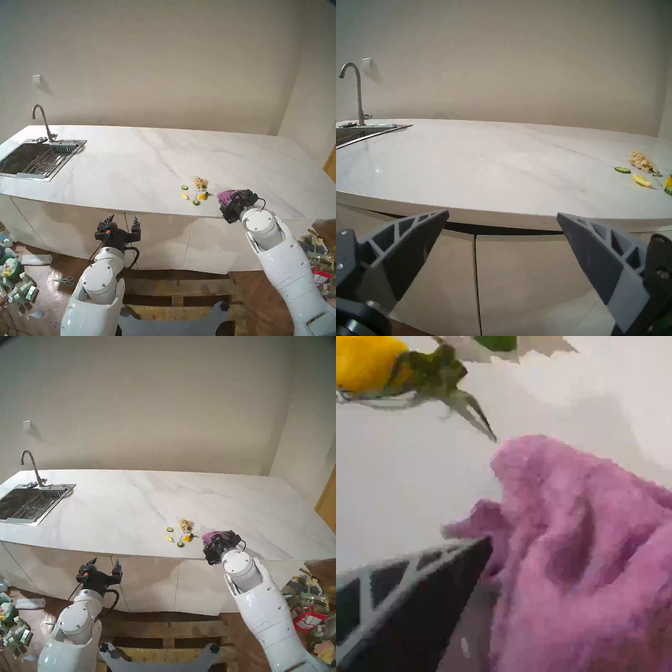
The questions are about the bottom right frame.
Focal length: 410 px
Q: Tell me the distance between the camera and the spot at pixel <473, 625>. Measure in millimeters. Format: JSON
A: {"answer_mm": 119}
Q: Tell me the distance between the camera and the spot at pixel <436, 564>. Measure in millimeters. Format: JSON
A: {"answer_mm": 95}
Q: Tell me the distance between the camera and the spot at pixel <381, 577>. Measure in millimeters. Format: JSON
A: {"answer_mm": 90}
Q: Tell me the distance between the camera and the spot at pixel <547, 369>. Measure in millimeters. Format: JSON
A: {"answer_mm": 206}
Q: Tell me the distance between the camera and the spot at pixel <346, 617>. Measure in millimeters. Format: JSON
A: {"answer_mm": 84}
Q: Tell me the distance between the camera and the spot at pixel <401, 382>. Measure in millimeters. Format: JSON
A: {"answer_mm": 159}
